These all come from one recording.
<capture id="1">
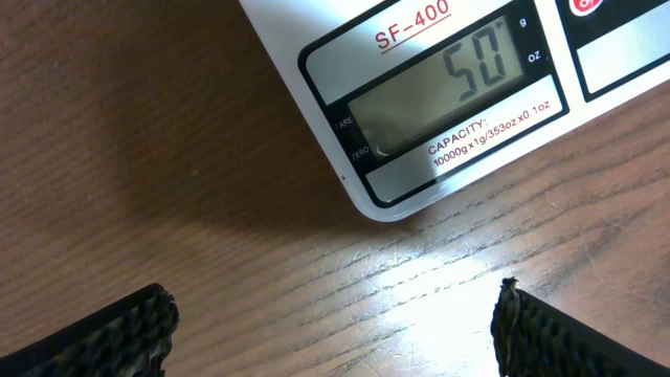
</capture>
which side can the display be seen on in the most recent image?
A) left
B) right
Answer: B)
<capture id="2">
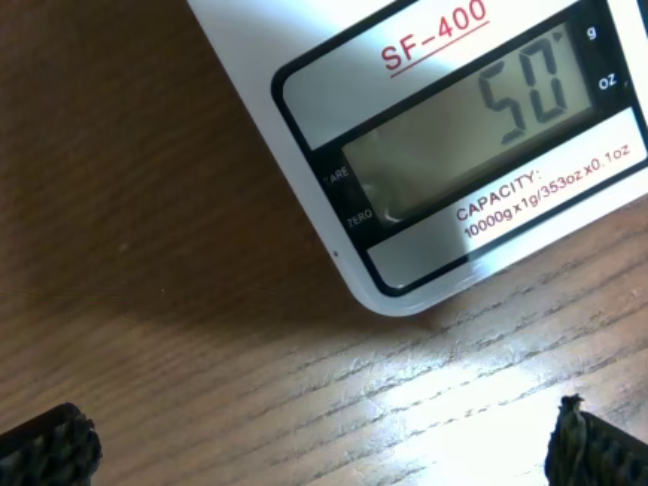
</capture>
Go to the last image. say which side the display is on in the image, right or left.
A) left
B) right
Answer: B)
